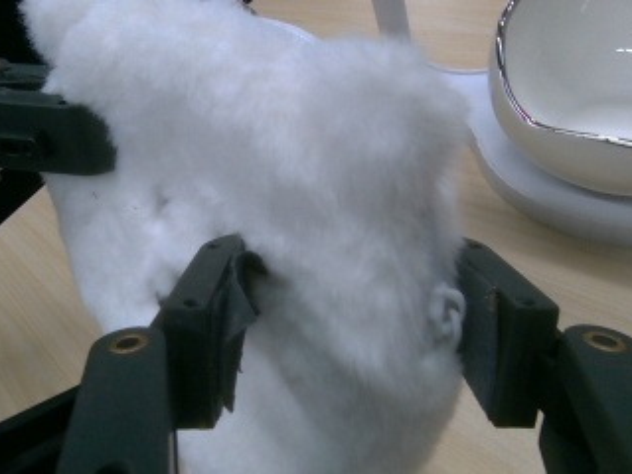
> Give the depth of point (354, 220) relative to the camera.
about 4.0 inches
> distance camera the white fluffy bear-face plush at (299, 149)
about 4.1 inches
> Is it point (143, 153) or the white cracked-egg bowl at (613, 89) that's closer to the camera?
point (143, 153)
